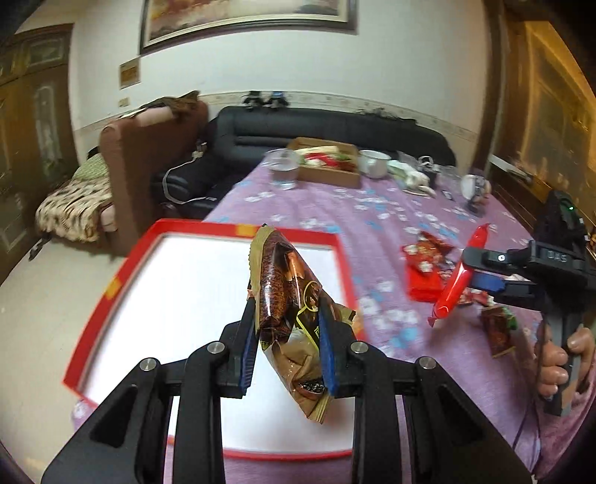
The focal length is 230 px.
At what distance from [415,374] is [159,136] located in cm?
148.0

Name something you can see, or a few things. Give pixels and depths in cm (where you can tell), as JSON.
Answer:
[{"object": "red-rimmed tray", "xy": [89, 324]}, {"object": "black sofa", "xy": [335, 127], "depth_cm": 139.8}, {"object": "open cardboard box", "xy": [328, 164]}, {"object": "purple flowered cloth", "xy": [373, 216], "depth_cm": 41.4}, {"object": "white mug", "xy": [374, 162], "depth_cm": 55.2}, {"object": "glass bowl", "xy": [285, 168]}]

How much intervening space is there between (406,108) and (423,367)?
197.5 cm

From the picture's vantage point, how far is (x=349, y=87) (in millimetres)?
1412

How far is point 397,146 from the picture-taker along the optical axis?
138.0 centimetres

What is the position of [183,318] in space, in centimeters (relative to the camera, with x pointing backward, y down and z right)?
(-21.2, 7.6, -10.6)

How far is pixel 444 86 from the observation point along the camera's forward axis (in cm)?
120.8

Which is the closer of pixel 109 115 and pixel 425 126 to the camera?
pixel 425 126

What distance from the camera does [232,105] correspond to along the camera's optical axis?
1.587 meters

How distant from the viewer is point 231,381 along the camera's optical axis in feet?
0.209

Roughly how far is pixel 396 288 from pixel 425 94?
189.6 centimetres

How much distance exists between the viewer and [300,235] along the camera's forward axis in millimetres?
310

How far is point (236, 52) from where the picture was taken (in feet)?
4.313

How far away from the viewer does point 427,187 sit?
0.541 m

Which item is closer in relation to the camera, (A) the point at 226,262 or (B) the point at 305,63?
(A) the point at 226,262

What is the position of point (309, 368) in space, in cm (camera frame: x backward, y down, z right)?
(-10.5, 6.3, 1.2)

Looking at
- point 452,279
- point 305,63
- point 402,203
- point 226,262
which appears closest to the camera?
point 452,279

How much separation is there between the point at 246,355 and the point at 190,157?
1579 mm
